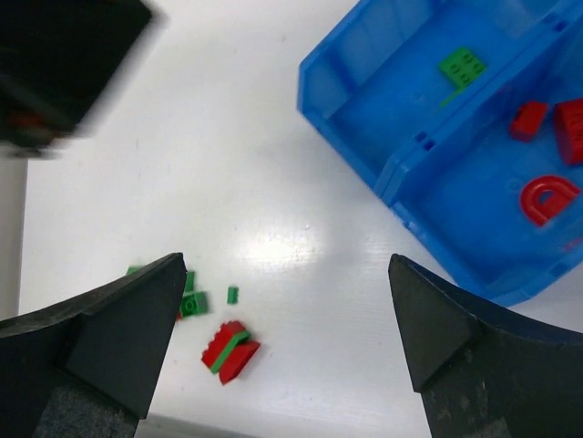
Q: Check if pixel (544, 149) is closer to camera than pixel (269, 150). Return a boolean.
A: True
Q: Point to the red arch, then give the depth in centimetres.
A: (547, 196), 35.8 cm
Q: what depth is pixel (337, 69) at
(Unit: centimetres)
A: 40.2
